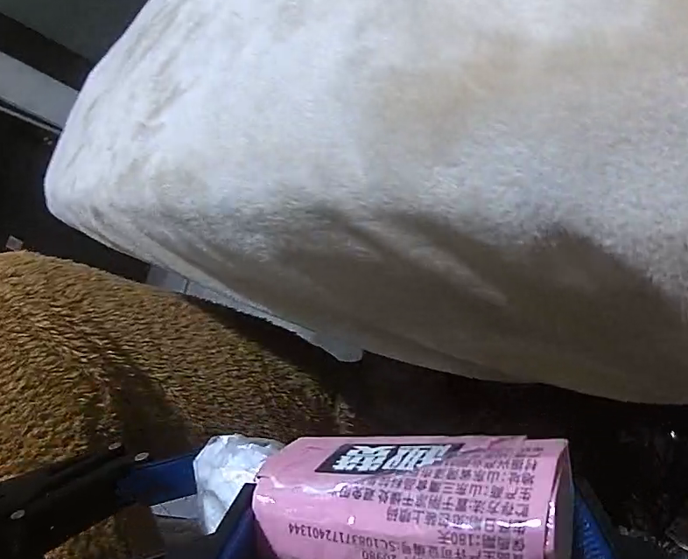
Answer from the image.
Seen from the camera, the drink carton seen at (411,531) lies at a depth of 89 millimeters.
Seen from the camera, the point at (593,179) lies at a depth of 97 millimeters.
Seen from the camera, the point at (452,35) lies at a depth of 124 millimeters.
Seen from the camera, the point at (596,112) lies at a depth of 94 millimeters.
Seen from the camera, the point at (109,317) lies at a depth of 333 millimeters.
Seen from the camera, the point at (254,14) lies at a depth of 207 millimeters.
